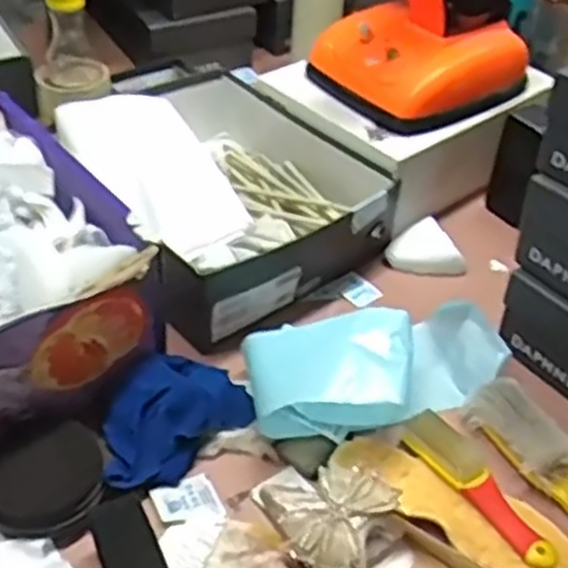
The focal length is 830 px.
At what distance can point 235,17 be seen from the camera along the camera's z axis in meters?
1.103

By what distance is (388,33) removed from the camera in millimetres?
872

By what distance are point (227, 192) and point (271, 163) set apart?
0.166 metres

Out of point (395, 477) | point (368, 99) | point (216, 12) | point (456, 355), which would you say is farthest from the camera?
point (216, 12)

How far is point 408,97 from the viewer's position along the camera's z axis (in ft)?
2.818

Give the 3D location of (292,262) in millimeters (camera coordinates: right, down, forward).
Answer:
(9, -23, 870)

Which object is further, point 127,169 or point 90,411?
point 127,169

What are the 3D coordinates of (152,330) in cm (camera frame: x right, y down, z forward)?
(-11.1, 3.9, 70.4)

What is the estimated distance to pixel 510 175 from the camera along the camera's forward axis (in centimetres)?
93.1

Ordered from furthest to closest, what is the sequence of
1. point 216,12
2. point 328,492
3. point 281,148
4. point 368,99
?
point 216,12, point 281,148, point 368,99, point 328,492

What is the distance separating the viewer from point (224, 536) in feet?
2.019

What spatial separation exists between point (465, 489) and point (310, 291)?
258 mm

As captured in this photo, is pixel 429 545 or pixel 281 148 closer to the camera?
pixel 429 545

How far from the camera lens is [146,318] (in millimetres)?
695

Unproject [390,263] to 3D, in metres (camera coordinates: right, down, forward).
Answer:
(0.112, -0.022, 0.871)

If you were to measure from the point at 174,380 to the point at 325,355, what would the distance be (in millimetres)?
125

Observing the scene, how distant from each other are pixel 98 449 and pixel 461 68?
1.776ft

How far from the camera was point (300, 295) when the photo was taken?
2.699 feet

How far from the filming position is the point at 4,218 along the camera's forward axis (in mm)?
693

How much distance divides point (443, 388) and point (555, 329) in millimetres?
112

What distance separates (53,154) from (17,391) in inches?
8.90

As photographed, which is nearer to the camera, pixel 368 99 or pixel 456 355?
pixel 456 355

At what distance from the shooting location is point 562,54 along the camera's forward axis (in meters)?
0.968
